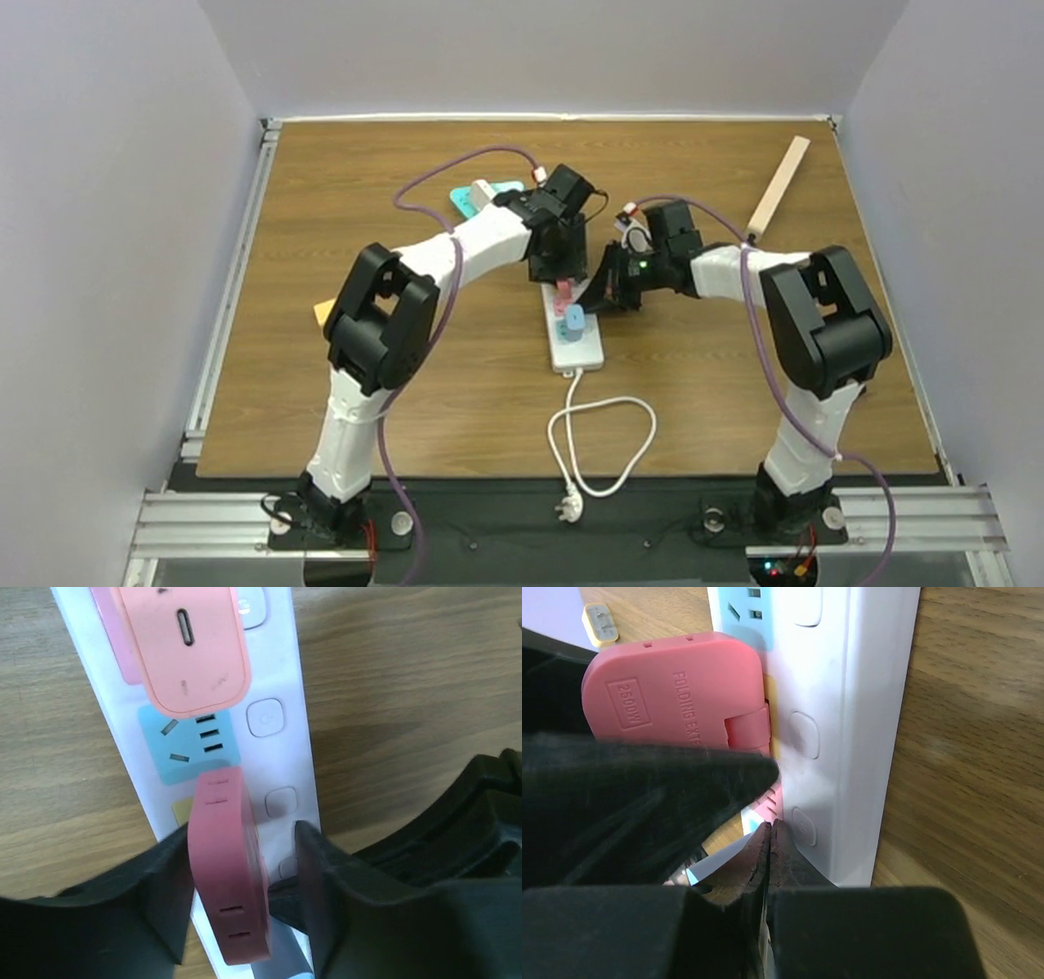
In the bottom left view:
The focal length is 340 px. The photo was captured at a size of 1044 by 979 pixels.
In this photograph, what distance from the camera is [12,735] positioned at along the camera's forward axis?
0.144 meters

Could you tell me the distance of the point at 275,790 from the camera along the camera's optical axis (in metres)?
0.154

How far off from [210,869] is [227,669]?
0.055 meters

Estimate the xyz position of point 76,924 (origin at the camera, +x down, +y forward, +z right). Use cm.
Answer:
(2.2, 5.0, -2.8)

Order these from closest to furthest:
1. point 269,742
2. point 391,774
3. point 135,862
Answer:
point 135,862 → point 269,742 → point 391,774

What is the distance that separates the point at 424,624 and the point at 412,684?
3.0cm

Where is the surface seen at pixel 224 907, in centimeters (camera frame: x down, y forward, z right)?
(3.8, 10.1, -1.1)

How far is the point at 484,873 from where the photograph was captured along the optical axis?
101 mm

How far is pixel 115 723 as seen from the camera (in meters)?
0.124

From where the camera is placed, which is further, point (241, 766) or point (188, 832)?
point (241, 766)

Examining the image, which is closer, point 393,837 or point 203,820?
point 203,820

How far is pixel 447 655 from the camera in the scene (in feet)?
0.594

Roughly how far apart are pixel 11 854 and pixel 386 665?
0.702 feet

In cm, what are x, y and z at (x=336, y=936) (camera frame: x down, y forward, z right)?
(3.2, 6.8, 1.6)

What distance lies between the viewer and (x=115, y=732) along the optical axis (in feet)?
0.411

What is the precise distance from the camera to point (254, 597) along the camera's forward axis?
11.8 centimetres

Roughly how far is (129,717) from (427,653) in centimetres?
15.3

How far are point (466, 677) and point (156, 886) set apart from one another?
19.8 centimetres

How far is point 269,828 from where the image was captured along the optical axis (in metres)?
0.162

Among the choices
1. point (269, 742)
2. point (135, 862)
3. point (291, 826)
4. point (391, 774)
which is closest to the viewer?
point (135, 862)

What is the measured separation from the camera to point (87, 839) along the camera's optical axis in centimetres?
17.3

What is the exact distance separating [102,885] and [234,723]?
0.263 ft

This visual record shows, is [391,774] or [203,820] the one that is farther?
[391,774]
